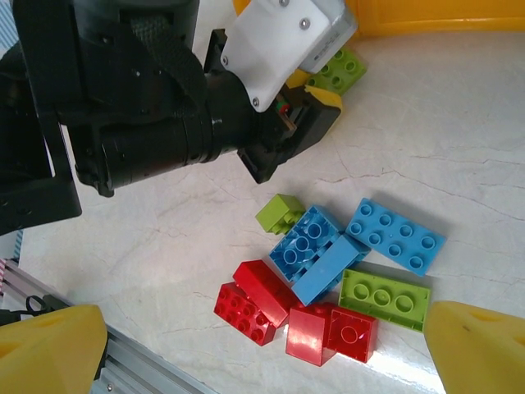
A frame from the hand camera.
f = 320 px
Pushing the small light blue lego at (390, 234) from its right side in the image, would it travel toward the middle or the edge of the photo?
The middle

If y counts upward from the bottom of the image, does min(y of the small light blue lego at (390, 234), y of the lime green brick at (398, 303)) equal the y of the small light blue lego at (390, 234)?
No

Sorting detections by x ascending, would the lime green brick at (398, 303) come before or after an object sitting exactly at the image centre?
After

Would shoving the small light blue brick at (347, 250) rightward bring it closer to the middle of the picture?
No

